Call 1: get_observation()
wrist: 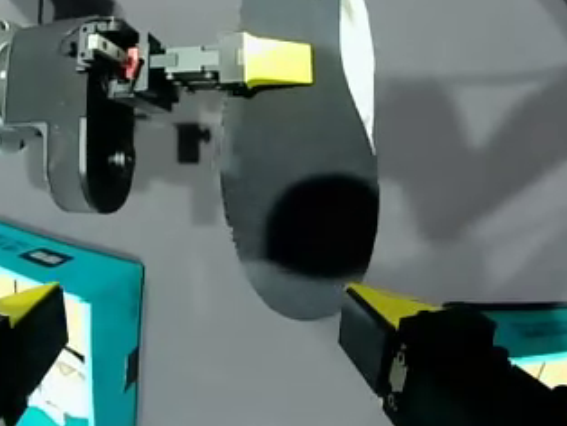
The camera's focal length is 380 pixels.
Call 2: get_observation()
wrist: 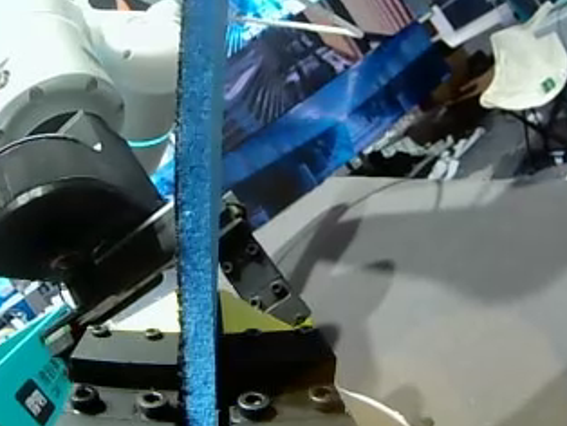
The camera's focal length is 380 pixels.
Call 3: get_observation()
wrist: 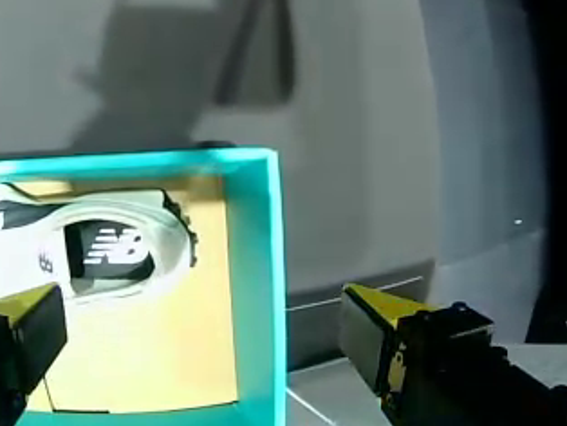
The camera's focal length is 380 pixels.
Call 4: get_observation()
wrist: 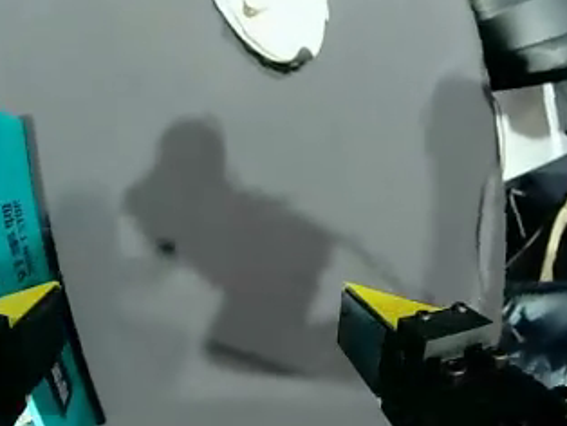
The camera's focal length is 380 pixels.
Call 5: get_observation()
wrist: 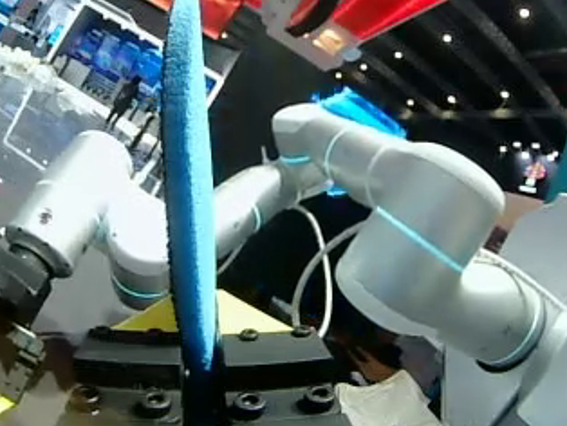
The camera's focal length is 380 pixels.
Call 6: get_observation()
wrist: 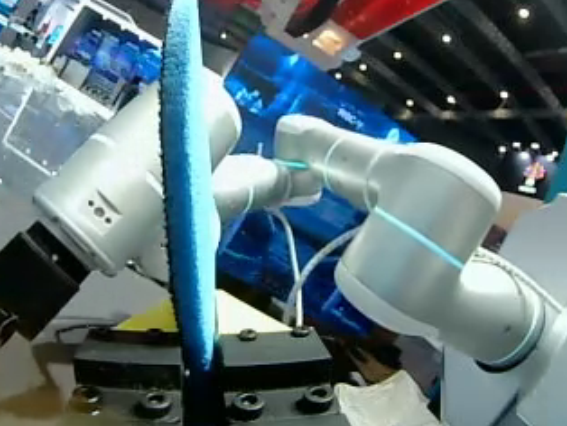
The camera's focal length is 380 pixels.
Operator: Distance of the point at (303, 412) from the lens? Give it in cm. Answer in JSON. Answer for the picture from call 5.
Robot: {"estimate_cm": 7.6}
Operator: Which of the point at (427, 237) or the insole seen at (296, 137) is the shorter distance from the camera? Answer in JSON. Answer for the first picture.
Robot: {"estimate": "insole seen at (296, 137)"}
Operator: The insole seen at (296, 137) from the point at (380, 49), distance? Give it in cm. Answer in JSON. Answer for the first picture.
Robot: {"estimate_cm": 28.8}
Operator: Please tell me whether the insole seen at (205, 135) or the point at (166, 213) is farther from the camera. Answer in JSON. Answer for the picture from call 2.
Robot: {"estimate": "point at (166, 213)"}
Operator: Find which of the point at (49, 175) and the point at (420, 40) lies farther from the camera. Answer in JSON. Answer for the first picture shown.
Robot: {"estimate": "point at (420, 40)"}
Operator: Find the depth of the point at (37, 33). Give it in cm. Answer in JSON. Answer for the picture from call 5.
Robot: {"estimate_cm": 515.6}
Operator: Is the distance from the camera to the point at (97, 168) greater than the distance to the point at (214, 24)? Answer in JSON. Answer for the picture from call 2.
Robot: {"estimate": true}
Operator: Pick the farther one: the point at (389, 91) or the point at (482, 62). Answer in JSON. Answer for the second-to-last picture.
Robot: {"estimate": "point at (389, 91)"}
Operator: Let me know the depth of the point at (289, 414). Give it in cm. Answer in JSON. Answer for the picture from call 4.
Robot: {"estimate_cm": 46.1}
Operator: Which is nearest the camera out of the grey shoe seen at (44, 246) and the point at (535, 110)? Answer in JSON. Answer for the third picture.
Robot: {"estimate": "grey shoe seen at (44, 246)"}
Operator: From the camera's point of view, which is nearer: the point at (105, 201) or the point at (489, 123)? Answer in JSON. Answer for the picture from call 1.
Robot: {"estimate": "point at (105, 201)"}
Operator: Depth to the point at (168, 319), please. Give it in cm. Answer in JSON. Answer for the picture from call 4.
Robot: {"estimate_cm": 39.1}
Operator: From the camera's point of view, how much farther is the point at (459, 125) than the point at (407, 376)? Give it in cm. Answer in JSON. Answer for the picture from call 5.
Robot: {"estimate_cm": 579.4}
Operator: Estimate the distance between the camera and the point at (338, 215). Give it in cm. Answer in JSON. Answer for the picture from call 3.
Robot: {"estimate_cm": 42.7}
